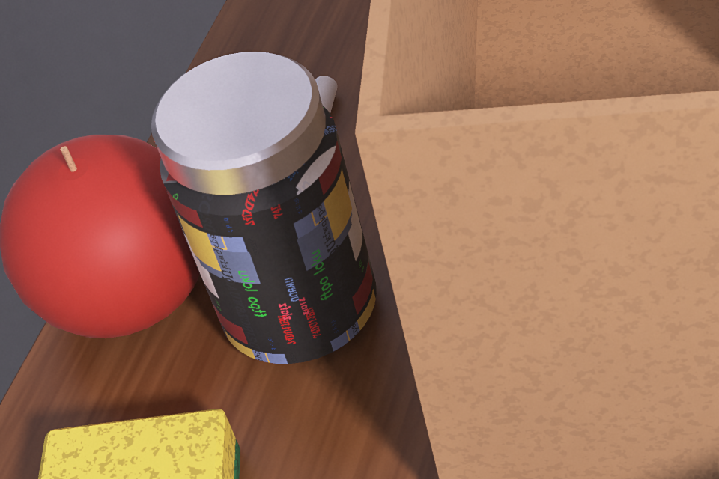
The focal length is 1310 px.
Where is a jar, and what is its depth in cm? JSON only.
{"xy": [266, 205], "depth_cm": 41.2}
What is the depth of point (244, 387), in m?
0.475
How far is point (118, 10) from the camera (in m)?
2.196
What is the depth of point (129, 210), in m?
0.456
